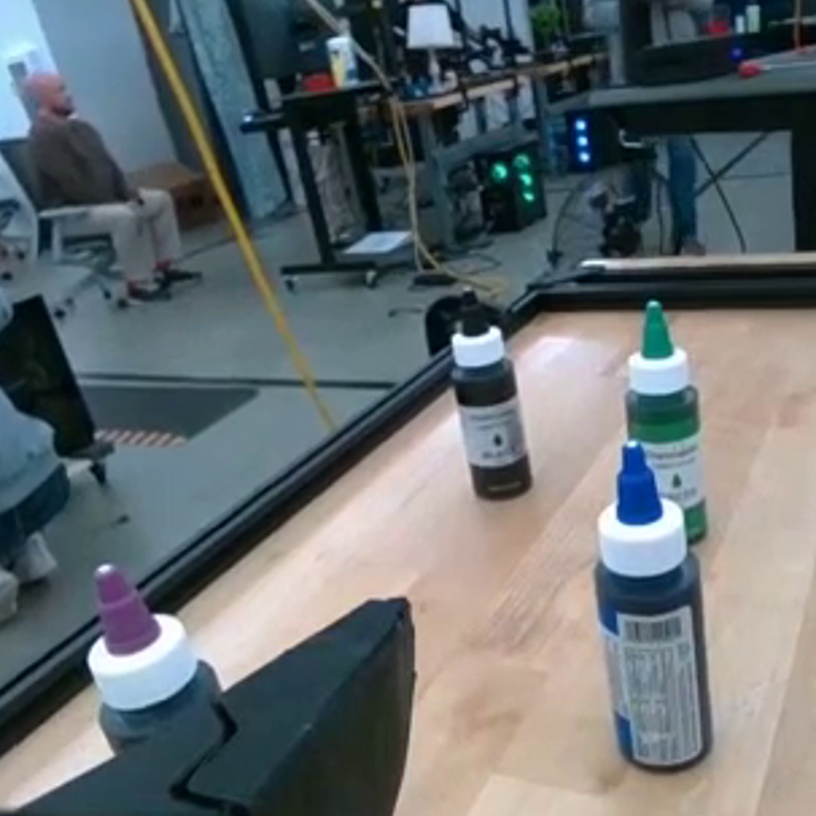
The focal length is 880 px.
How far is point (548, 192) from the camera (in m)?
4.390
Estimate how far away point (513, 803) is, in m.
0.303
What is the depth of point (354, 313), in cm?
388.0
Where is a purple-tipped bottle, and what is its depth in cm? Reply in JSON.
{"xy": [152, 680], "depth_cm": 25.0}
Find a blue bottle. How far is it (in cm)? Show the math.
Location: (650, 572)
Endpoints: (598, 612), (700, 600)
Size in the image = √((700 - 598)² + (612 - 600)²) = 103 px
Physical size ≈ 3.3 cm
Distance from the camera = focal length · physical size / size in the image = 880 · 3.3 / 103 = 28.2 cm
